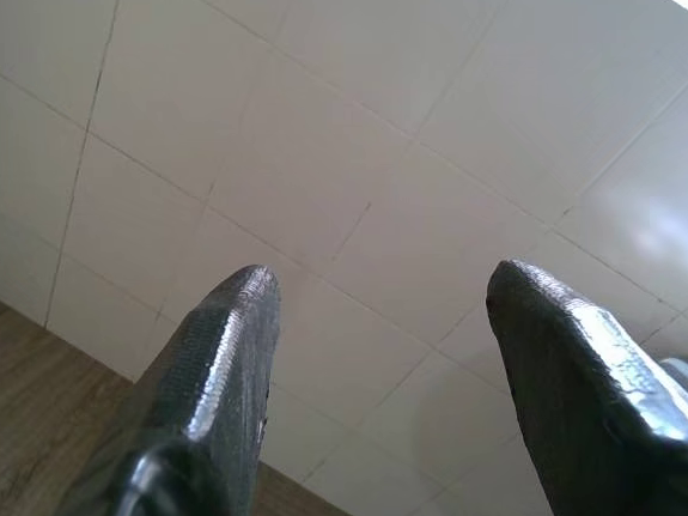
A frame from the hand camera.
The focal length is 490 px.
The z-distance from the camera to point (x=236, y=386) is 67 mm.
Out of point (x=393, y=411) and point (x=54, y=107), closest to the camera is point (x=54, y=107).
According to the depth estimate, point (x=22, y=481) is 771 mm from the camera.
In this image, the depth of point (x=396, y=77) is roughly 542 mm.
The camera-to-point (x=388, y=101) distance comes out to 559 mm.
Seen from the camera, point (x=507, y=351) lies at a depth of 95 mm.
